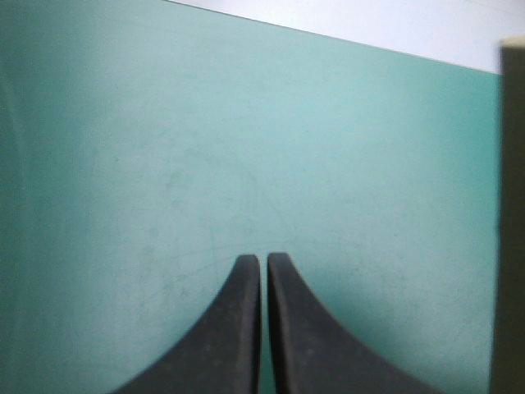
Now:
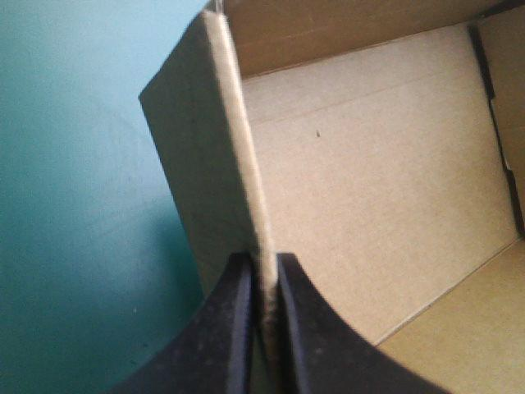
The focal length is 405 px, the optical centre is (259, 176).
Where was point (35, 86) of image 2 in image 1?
[191, 153]
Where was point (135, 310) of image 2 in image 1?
hidden
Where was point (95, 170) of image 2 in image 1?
[224, 219]
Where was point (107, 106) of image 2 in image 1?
[236, 176]
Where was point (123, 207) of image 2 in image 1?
[240, 251]
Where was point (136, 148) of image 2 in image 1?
[253, 210]
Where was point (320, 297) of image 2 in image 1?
on the gripper
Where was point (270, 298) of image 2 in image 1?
moved
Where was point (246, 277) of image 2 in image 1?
on the gripper
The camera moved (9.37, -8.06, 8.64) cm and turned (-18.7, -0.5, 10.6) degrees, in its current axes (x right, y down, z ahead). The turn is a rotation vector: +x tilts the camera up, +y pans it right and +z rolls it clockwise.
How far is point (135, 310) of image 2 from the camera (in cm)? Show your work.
In image 1: hidden, so can't triangulate
Depth by eye ≈ 30.3 cm
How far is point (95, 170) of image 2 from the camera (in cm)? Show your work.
In image 1: (224, 219)
Lens distortion: small
With the camera's turn undone = (224, 219) rotated by (18.7, 0.5, -10.6) degrees = (223, 92)
Disparity in x = 223 - 95 = 128 px
Pixels from centre = 223 - 259 = -36 px
Depth = (focal length · move right - pixels from centre · move ahead) / disparity = (405 · 9.37 - (-36) · 8.64) / 128 = (3794.85 - (-311.04)) / 128 = 4105.89 / 128 = 32.1 cm
